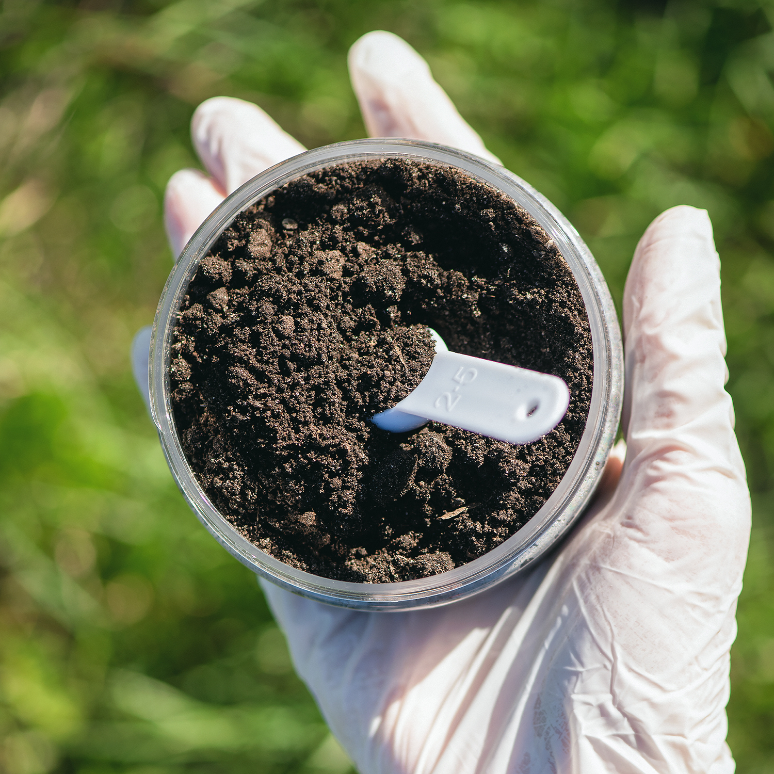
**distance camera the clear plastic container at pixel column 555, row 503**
It's roughly 0.182m from the lens.

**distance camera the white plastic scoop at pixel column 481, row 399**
It's roughly 0.168m from the lens.

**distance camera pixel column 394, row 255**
It's roughly 0.197m from the lens.

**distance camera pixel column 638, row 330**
It's roughly 0.211m from the lens.

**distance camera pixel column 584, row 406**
It's roughly 0.185m from the lens.

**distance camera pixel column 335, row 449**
It's roughly 0.187m from the lens.

